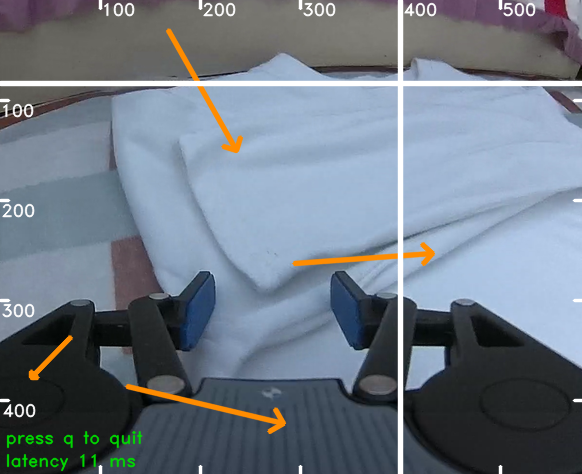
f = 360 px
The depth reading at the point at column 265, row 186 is 21.7 cm.
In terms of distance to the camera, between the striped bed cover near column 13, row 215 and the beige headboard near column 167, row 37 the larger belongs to the beige headboard.
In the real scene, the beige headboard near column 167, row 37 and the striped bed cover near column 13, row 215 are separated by 19.9 cm, point to point.
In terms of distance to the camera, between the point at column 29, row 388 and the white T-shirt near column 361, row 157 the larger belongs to the white T-shirt near column 361, row 157.
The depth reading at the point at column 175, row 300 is 11.2 cm.
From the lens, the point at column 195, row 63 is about 30.0 cm away.
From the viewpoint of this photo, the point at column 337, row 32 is 32.1 cm away.
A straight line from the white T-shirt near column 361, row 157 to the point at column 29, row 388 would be 23.5 cm long.
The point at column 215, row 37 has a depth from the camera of 28.6 cm.
